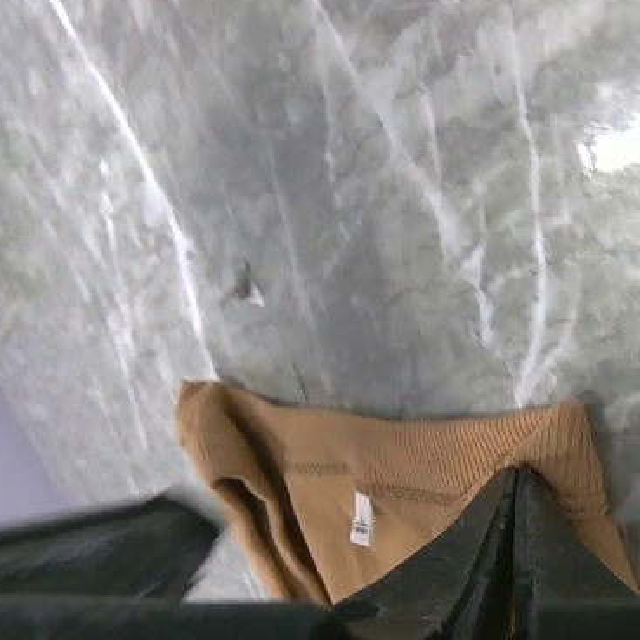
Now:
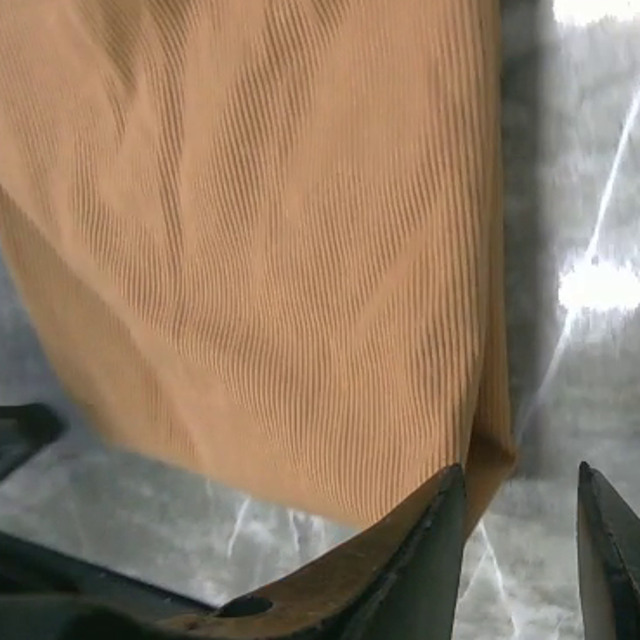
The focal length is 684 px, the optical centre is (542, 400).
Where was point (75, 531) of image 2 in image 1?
out of view
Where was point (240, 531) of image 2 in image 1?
out of view
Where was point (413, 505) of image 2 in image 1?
on the gripper
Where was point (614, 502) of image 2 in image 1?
on the gripper
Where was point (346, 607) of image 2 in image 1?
on the gripper
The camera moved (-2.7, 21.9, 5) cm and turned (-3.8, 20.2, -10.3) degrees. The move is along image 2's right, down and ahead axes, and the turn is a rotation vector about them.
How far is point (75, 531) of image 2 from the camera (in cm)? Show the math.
Same point in image 1: out of view, so can't triangulate
Depth by eye ≈ 32.6 cm
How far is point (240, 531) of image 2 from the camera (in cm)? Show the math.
Same point in image 1: out of view, so can't triangulate
Depth by eye ≈ 26.4 cm
